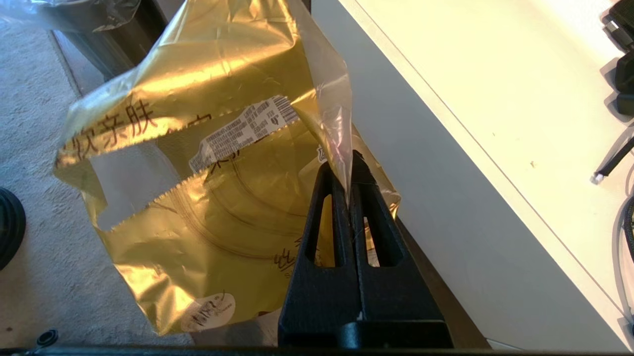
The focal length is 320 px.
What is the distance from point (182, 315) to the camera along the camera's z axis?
0.143 m

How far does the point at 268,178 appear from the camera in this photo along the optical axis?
13.9cm

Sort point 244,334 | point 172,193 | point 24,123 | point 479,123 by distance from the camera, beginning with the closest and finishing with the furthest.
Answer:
1. point 172,193
2. point 479,123
3. point 244,334
4. point 24,123

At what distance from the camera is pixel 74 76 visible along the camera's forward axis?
32.23 inches

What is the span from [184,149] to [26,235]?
32.71 inches

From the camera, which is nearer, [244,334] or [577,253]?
[577,253]

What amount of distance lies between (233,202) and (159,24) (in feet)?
2.308

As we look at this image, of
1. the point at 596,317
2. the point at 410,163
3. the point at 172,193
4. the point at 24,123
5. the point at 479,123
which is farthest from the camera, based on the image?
the point at 24,123

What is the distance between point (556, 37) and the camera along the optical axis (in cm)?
41.1

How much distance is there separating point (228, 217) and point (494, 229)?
346 millimetres

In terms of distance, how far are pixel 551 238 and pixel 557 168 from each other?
82 mm

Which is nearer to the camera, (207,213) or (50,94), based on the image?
(207,213)

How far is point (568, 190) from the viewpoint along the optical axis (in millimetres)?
338

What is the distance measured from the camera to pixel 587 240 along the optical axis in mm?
315

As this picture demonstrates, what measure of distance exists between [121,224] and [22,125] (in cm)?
91.0

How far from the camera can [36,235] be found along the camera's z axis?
27.37 inches

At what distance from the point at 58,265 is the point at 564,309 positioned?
2.904 ft

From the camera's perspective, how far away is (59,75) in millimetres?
816

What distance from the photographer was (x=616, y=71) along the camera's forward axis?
384mm

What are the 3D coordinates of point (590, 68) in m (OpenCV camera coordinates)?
(0.340, -0.140, 0.398)

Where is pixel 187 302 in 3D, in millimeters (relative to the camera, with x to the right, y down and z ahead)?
(-60, 55, 144)

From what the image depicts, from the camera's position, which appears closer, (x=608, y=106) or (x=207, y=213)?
(x=207, y=213)

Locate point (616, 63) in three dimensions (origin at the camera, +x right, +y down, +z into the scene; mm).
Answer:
(355, -141, 380)
